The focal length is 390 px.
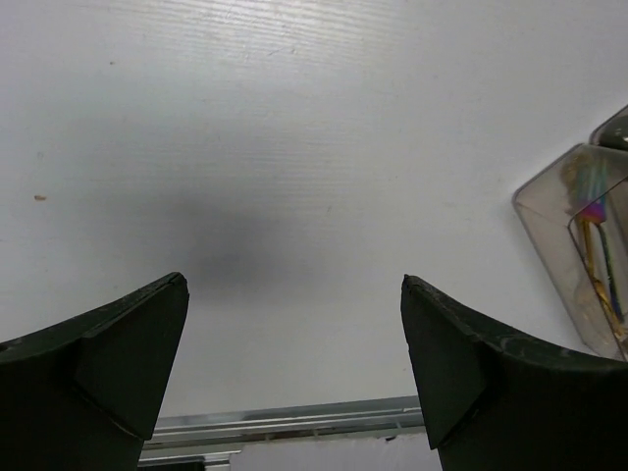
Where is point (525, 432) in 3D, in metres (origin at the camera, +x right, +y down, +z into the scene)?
(0.038, 0.033, 0.065)

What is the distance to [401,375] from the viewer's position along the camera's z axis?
385 millimetres

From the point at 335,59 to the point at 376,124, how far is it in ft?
0.175

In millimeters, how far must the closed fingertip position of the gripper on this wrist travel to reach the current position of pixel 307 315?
190

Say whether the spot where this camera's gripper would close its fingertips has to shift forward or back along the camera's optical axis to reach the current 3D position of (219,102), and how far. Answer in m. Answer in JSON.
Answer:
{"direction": "forward", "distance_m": 0.102}

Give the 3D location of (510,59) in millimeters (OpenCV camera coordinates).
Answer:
(149, -131, 278)

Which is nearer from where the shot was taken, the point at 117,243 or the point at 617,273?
the point at 117,243

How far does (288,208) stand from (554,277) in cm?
27.5

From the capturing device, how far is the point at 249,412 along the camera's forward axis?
367 mm

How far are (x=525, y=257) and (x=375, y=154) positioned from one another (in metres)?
0.185

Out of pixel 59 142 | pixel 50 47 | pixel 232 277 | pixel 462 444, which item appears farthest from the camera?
pixel 232 277

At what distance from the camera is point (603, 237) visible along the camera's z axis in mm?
363

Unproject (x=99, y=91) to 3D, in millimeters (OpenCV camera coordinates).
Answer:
(-128, -91, 235)

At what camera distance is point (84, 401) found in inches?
3.25

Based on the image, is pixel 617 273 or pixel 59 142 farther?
pixel 617 273

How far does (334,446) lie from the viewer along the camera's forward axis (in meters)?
0.405

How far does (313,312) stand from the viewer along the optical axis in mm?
333

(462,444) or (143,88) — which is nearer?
(462,444)

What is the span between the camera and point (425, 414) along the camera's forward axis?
0.118m

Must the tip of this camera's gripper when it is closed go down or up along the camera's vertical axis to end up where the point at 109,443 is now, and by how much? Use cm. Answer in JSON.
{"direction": "down", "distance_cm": 3.3}

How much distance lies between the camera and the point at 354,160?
28.6 centimetres

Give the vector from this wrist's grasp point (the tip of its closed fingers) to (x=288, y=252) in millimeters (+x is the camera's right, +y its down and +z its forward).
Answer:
(-9, -6, 156)

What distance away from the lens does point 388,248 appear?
1.057 ft

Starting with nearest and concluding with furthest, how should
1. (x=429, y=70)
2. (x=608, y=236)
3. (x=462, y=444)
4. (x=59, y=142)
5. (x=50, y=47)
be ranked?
(x=462, y=444) → (x=50, y=47) → (x=59, y=142) → (x=429, y=70) → (x=608, y=236)

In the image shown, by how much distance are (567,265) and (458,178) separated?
0.529ft

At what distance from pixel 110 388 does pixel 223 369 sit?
0.259 meters

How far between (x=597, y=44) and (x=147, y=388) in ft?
1.212
